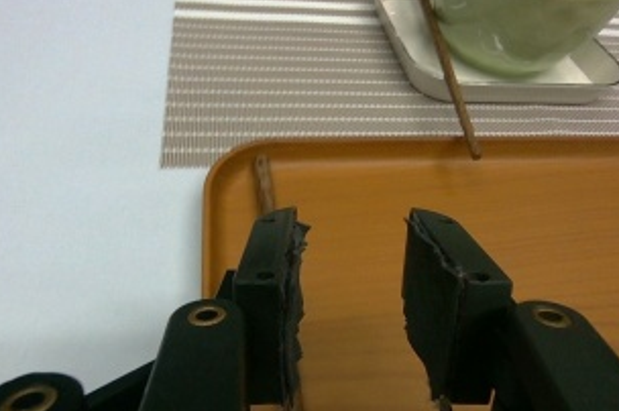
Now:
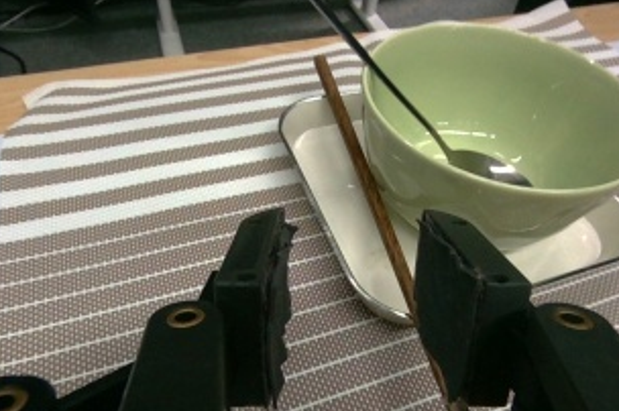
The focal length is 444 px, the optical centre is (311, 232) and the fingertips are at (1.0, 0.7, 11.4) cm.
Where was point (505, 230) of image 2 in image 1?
[538, 46]
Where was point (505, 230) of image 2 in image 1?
[538, 46]
